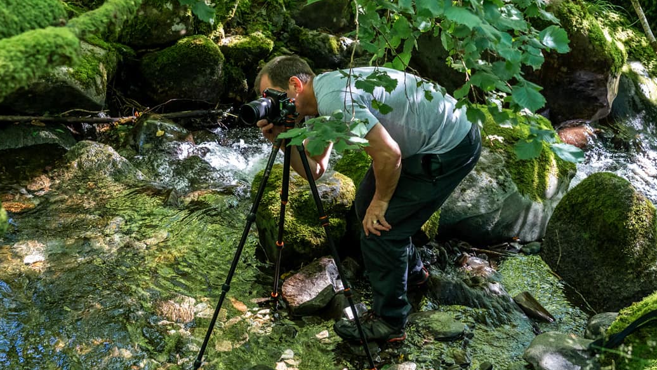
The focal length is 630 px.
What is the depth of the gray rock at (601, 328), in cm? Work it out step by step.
Opposite edges: (607, 312), (591, 339)
Real size ≈ 19.6 cm
Apparent size = √((607 - 591)² + (339 - 312)²) = 31 px
Depth = focal length · real size / apparent size = 630 · 19.6 / 31 = 398.3 cm
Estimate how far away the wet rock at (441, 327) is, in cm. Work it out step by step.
Opposite edges: (409, 320), (466, 329)
Real size ≈ 36.8 cm
Apparent size = √((466 - 409)² + (329 - 320)²) = 58 px
Depth = focal length · real size / apparent size = 630 · 36.8 / 58 = 399.7 cm
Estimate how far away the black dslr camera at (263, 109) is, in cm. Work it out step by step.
Opposite edges: (239, 109), (295, 107)
Real size ≈ 30.7 cm
Apparent size = √((295 - 239)² + (109 - 107)²) = 56 px
Depth = focal length · real size / apparent size = 630 · 30.7 / 56 = 345.4 cm
